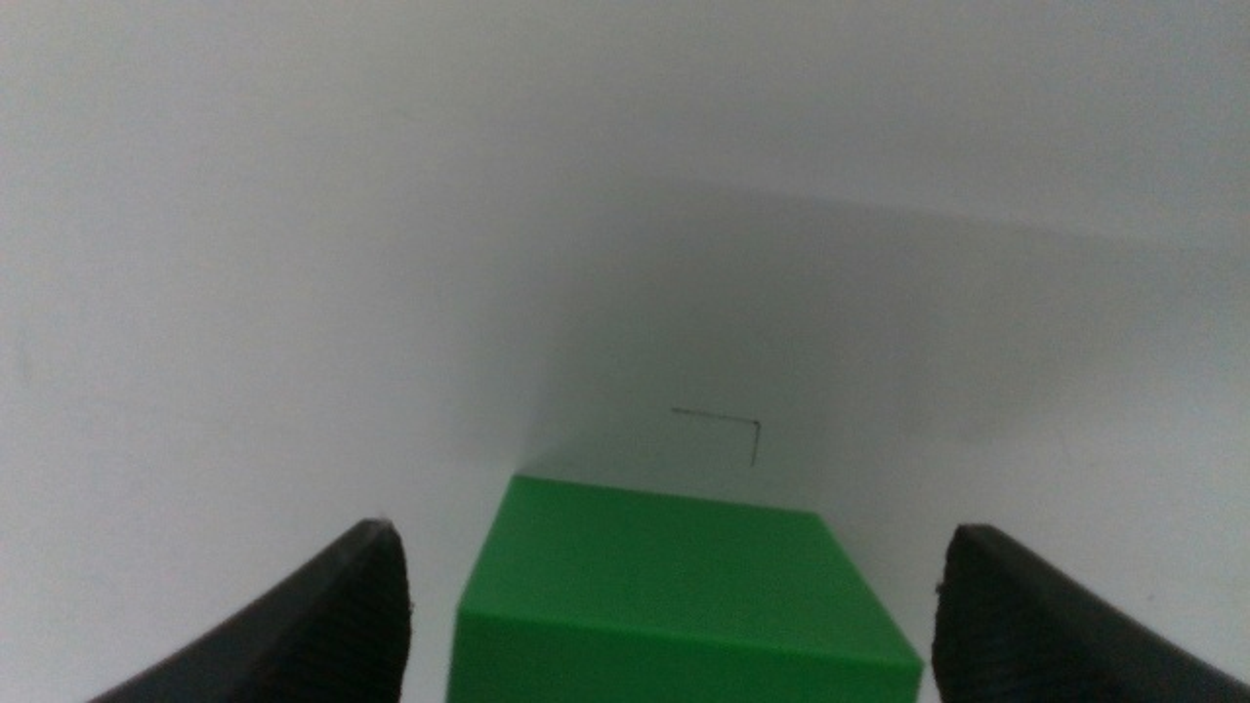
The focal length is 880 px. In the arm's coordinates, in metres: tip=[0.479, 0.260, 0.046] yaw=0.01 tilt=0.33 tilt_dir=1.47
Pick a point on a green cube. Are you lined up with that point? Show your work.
Green cube: at (649, 596)
Spot straight below the gripper: (666, 594)
Gap right in the picture: about -0.003 m
Gap up in the picture: about 0.004 m
Picture right, in the arm's axes = (cos(yaw), sin(yaw)) = (cos(0.01), sin(0.01)) = (1.000, 0.010)
Picture up, in the arm's axes = (-sin(yaw), cos(yaw)) = (-0.010, 1.000)
Move = gap right * picture right + gap up * picture up = -0.003 * (1.000, 0.010) + 0.004 * (-0.010, 1.000) = (-0.003, 0.004) m
Goal = tip + move = (0.479, 0.260) + (-0.003, 0.004) = (0.476, 0.264) m
Length of the move = sqrt((-0.003)^2 + 0.004^2) = 0.005 m
Lined up (within 0.02 m)? 0.005 < 0.02, so yes
